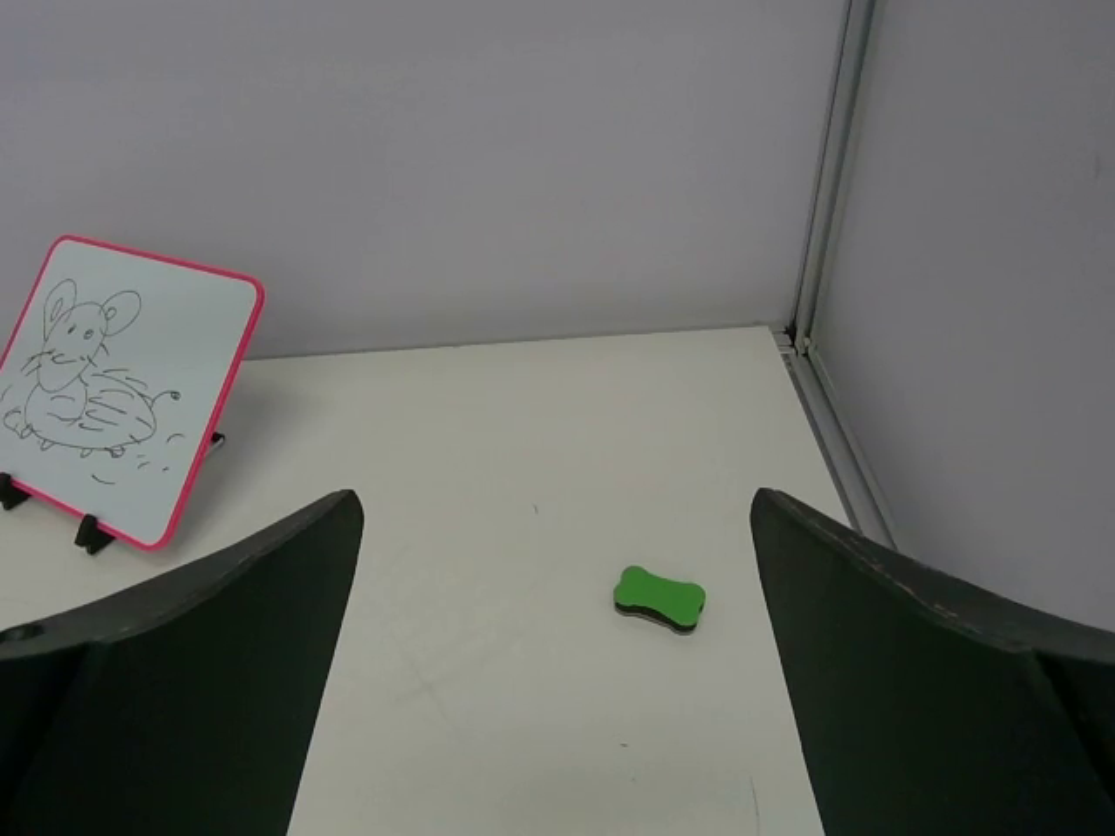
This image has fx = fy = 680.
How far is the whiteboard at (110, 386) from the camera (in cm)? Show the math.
Real span ≈ 27.4 cm
Opposite edges: (63, 506), (162, 257)
Span in pixels = sqrt((162 - 63)^2 + (506 - 257)^2) = 268 px
Distance = focal length * real span / span in pixels = 680 * 27.4 / 268 = 69.5 cm
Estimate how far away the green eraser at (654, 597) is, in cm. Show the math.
Real span ≈ 7.1 cm
Opposite edges: (618, 585), (700, 612)
Span in pixels = sqrt((700 - 618)^2 + (612 - 585)^2) = 86 px
Distance = focal length * real span / span in pixels = 680 * 7.1 / 86 = 56.1 cm
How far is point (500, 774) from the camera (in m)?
0.479
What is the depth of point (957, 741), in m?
0.073
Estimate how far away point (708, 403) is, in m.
0.758
